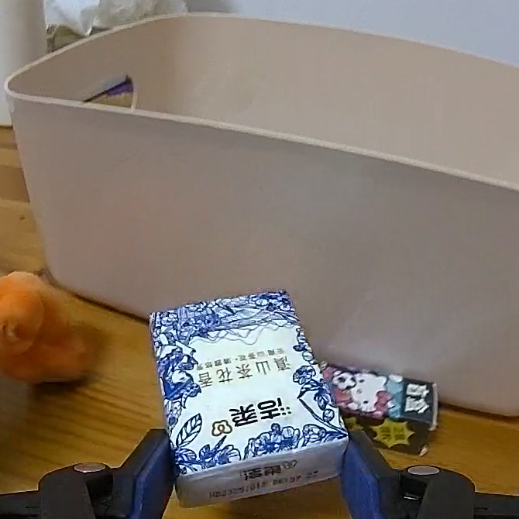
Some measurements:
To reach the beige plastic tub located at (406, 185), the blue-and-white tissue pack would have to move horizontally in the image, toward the right.
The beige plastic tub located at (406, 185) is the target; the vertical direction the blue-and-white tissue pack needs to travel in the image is up.
